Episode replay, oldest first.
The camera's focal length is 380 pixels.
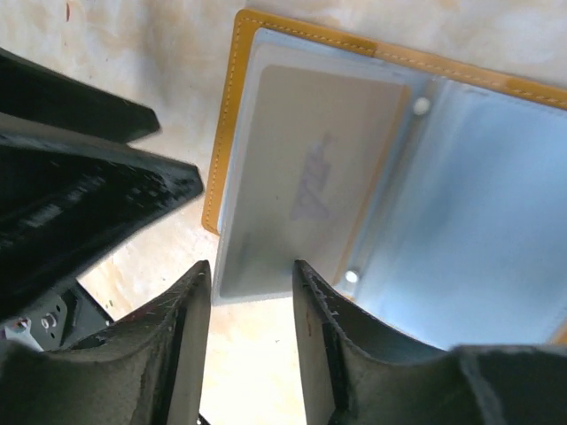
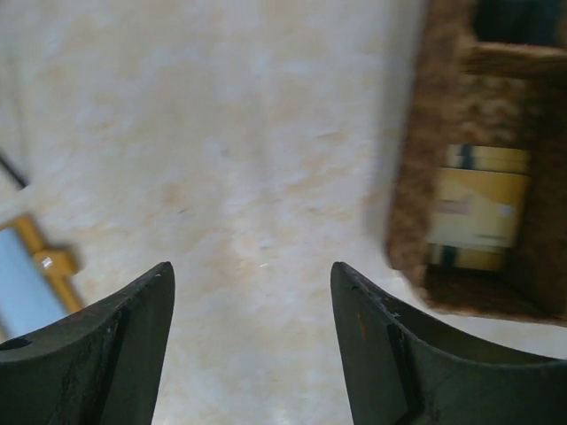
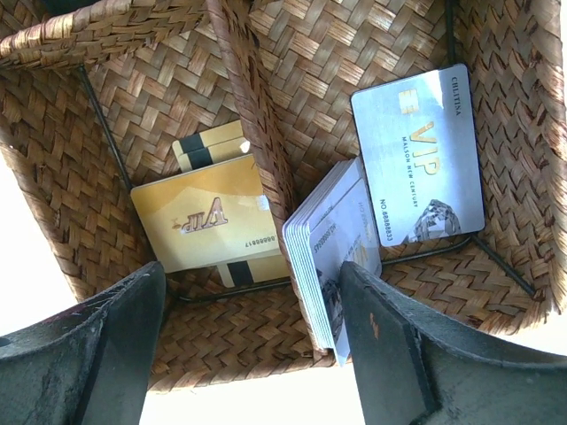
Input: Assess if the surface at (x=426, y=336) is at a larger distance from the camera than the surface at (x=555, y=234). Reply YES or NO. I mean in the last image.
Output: NO
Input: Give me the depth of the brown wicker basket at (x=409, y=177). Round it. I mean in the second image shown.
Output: Looking through the camera, the brown wicker basket at (x=409, y=177) is about 27 cm away.
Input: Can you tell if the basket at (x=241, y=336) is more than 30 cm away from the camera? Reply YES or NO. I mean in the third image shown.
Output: NO
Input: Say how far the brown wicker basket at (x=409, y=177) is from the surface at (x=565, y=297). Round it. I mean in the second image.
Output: distance from the brown wicker basket at (x=409, y=177) to the surface at (x=565, y=297) is roughly 12 cm
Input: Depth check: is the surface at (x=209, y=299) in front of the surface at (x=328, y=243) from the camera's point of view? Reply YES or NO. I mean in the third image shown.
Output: NO
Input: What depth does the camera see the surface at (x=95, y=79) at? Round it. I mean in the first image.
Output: The surface at (x=95, y=79) lies at roughly 21 cm from the camera.
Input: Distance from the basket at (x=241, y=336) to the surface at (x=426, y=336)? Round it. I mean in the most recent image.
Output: The Euclidean distance from the surface at (x=426, y=336) to the basket at (x=241, y=336) measures 13 cm.
